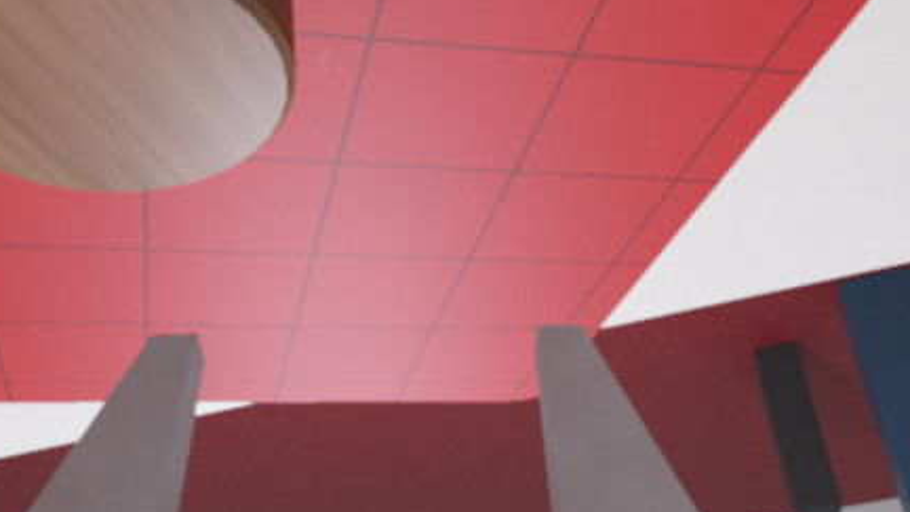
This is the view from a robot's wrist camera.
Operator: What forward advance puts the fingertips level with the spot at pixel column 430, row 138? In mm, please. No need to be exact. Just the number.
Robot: 71
